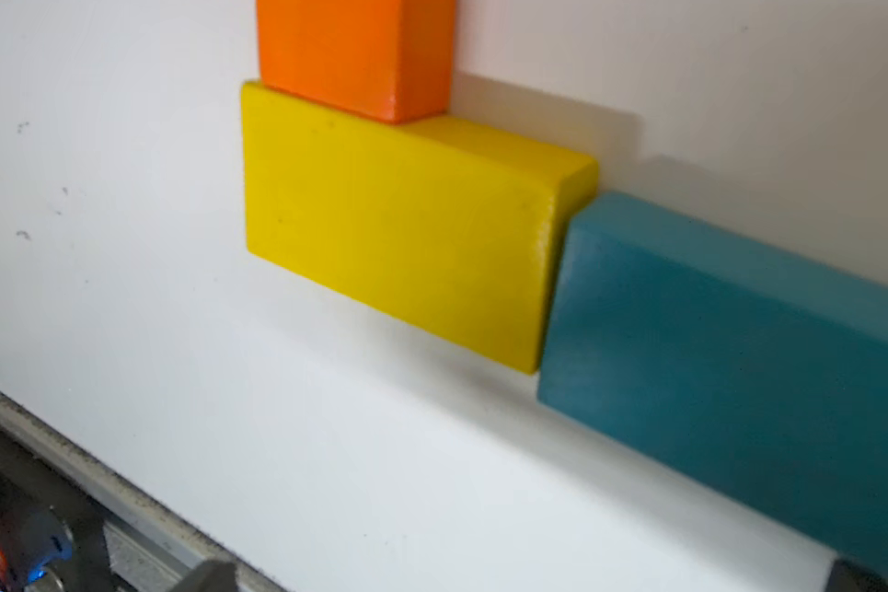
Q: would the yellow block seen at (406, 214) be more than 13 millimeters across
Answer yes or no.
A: Yes.
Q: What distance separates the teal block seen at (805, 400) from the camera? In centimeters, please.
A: Roughly 7.6 centimeters.
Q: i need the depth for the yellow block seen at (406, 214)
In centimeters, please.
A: Roughly 9.6 centimeters.
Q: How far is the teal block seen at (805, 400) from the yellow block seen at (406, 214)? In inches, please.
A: Roughly 2.4 inches.
